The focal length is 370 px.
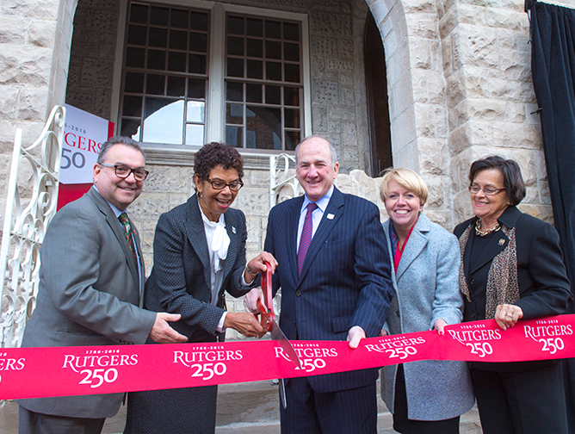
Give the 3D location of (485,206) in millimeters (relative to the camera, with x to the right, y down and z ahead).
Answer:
(1143, -62, 2148)

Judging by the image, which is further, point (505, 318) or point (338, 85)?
point (338, 85)

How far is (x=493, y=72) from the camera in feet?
12.8

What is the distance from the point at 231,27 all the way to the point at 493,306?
6.58m

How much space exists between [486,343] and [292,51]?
642 centimetres

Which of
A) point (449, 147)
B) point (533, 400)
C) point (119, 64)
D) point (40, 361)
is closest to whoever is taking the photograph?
point (40, 361)

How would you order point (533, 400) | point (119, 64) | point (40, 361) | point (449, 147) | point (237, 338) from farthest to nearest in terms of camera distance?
point (119, 64) > point (237, 338) > point (449, 147) > point (533, 400) > point (40, 361)

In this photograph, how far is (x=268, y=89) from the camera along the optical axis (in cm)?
686

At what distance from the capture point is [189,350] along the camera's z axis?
1701 mm

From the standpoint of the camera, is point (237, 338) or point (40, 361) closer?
point (40, 361)

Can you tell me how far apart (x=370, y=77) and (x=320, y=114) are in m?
1.15

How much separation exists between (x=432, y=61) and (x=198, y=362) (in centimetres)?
398

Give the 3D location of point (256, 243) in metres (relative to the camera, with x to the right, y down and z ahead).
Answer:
(-0.48, 0.40, 5.64)

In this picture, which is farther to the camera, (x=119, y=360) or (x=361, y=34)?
(x=361, y=34)

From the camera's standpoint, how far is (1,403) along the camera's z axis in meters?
2.35

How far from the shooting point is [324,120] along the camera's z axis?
22.0ft

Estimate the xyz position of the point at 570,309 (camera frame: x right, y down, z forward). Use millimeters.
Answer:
(2502, 819, 3299)

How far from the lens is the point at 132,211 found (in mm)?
5473

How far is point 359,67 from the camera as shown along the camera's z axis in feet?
22.7

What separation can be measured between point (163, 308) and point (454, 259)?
1580 mm

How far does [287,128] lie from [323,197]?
4.97m

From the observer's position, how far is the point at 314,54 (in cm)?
687

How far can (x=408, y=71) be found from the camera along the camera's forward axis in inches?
163
